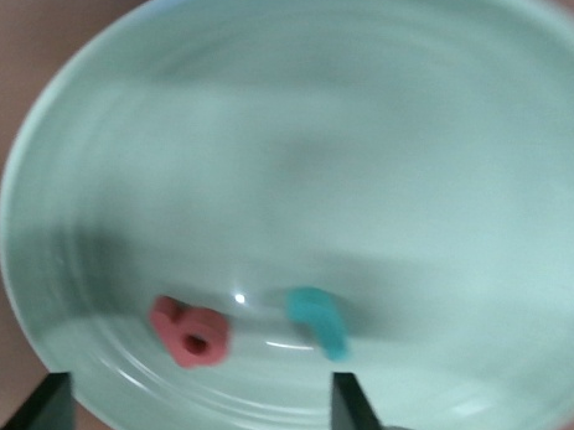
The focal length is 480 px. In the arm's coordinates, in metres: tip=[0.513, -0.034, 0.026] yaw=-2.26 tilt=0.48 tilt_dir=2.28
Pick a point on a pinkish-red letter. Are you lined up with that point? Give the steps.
Pinkish-red letter: pixel (192, 332)
Spot straight below the gripper: (209, 345)
Gap right in the picture ~ -0.006 m
Gap up in the picture ~ 0.006 m
Picture right, in the arm's axes = (cos(yaw), sin(yaw)) = (cos(-2.26), sin(-2.26)) = (-0.636, -0.772)
Picture up, in the arm's axes = (-sin(yaw), cos(yaw)) = (0.772, -0.636)
Move = gap right * picture right + gap up * picture up = -0.006 * (-0.636, -0.772) + 0.006 * (0.772, -0.636) = (0.008, 0.001) m
New position = tip + move = (0.513, -0.034) + (0.008, 0.001) = (0.521, -0.033) m
Distance to move = sqrt(0.008**2 + 0.001**2) = 0.008 m
Lined up (within 0.02 m)? 0.008 < 0.02, so yes
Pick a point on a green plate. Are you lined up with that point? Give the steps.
Green plate: pixel (329, 102)
Spot straight below the gripper: (209, 345)
Gap right in the picture ~ 0.037 m
Gap up in the picture ~ 0.092 m
Picture right, in the arm's axes = (cos(yaw), sin(yaw)) = (cos(-2.26), sin(-2.26)) = (-0.636, -0.772)
Picture up, in the arm's axes = (-sin(yaw), cos(yaw)) = (0.772, -0.636)
Move = gap right * picture right + gap up * picture up = 0.037 * (-0.636, -0.772) + 0.092 * (0.772, -0.636) = (0.047, -0.087) m
New position = tip + move = (0.513, -0.034) + (0.047, -0.087) = (0.560, -0.121) m
Distance to move = sqrt(0.047**2 + (-0.087)**2) = 0.099 m
Lined up (within 0.02 m)? 0.099 >= 0.02, so no
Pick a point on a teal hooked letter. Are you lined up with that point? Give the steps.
Teal hooked letter: pixel (317, 321)
Spot straight below the gripper: (209, 345)
Gap right in the picture ~ 0.040 m
Gap up in the picture ~ 0.013 m
Picture right, in the arm's axes = (cos(yaw), sin(yaw)) = (cos(-2.26), sin(-2.26)) = (-0.636, -0.772)
Picture up, in the arm's axes = (-sin(yaw), cos(yaw)) = (0.772, -0.636)
Move = gap right * picture right + gap up * picture up = 0.040 * (-0.636, -0.772) + 0.013 * (0.772, -0.636) = (-0.015, -0.039) m
New position = tip + move = (0.513, -0.034) + (-0.015, -0.039) = (0.498, -0.073) m
Distance to move = sqrt((-0.015)**2 + (-0.039)**2) = 0.042 m
Lined up (within 0.02 m)? 0.042 >= 0.02, so no
